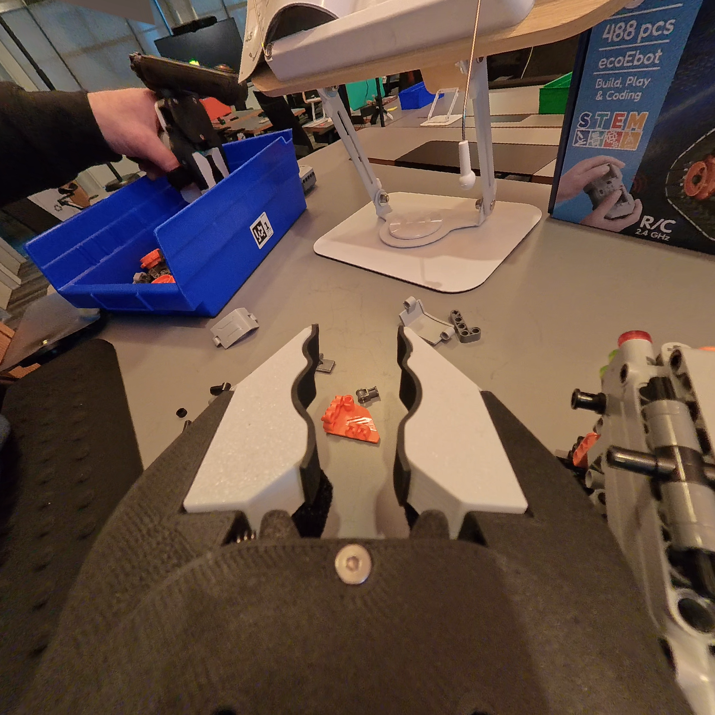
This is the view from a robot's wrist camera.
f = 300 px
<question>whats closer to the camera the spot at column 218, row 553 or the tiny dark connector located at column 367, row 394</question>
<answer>spot at column 218, row 553</answer>
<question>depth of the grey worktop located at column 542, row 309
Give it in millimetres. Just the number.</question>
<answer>232</answer>
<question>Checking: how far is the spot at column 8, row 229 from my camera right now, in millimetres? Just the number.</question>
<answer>4286</answer>
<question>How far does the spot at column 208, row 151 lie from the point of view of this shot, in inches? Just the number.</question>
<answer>16.5</answer>
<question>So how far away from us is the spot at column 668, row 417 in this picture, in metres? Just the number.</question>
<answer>0.068</answer>
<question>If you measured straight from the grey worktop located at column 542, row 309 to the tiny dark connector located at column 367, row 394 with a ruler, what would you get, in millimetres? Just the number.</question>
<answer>151</answer>
